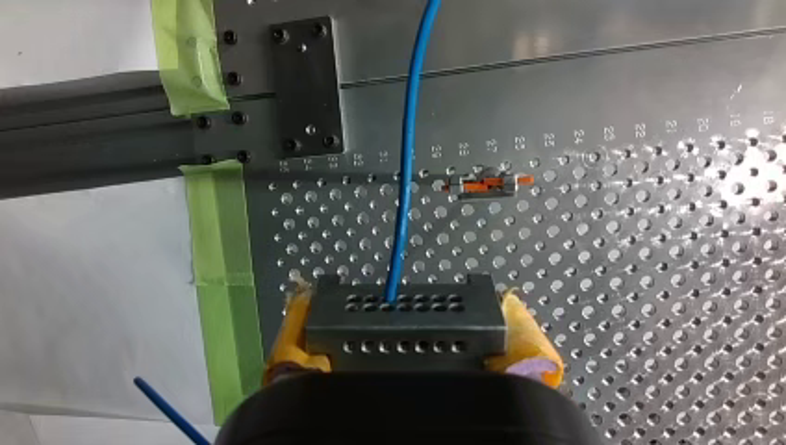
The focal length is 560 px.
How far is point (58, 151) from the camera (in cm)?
47.3
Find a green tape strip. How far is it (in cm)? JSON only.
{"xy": [214, 180], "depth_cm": 44.4}
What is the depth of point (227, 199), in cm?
44.4
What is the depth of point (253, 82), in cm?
42.9
